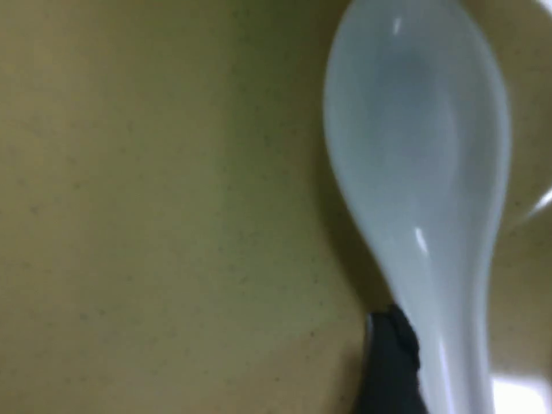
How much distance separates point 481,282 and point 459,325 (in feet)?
0.042

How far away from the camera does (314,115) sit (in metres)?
0.125

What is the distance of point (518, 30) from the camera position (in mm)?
129

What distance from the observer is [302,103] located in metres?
0.125

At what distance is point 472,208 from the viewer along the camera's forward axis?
131mm

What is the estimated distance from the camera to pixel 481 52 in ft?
0.415

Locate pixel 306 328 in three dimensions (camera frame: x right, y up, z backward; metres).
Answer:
(0.008, -0.031, -0.131)

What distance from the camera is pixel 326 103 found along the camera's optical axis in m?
0.125

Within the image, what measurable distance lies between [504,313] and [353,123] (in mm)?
67

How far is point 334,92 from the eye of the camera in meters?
0.125

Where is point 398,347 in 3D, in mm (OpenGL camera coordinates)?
(22, -26, -94)

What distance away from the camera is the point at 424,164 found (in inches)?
5.08

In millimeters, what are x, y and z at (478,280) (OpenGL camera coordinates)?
(53, -19, -134)

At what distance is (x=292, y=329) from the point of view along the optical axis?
13.1cm

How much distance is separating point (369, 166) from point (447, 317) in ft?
0.145

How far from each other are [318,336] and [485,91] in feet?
0.241

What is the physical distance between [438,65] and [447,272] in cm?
5.2

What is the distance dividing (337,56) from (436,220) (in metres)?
0.047
